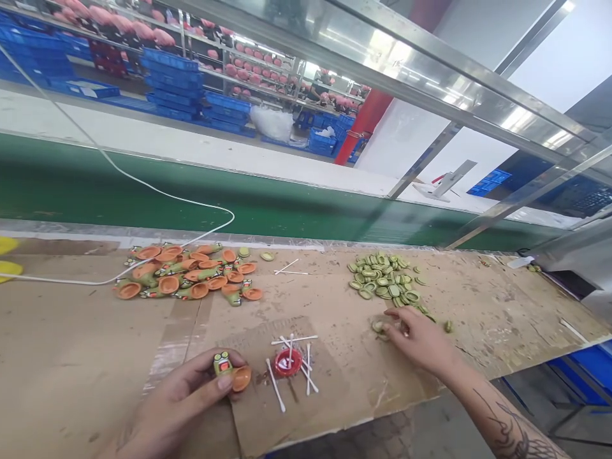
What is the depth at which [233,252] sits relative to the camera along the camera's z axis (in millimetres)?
449

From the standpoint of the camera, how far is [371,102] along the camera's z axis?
1433 mm

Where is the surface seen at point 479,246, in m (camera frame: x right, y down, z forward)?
(1.192, 0.159, 1.248)

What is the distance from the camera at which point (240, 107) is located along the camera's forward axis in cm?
287.3

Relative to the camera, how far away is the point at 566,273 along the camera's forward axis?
2.465 ft

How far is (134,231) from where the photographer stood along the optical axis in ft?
1.51

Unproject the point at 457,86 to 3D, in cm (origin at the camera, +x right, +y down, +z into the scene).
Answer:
(41.8, -51.8, 51.1)

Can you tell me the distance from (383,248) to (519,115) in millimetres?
616

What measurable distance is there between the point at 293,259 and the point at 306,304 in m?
0.14

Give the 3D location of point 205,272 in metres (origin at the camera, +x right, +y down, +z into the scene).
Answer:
(-0.177, 0.103, 0.376)

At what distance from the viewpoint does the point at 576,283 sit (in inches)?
28.54

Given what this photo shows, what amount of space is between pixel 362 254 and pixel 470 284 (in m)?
0.37

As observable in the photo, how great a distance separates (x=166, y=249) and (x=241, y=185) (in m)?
0.38

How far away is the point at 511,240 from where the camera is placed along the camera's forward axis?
54.34 inches

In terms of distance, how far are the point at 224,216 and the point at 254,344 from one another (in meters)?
0.40

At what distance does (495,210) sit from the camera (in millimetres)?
526

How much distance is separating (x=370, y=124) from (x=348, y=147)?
0.894 feet

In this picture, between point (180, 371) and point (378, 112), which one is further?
point (378, 112)

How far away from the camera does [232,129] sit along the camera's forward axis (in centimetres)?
314.9
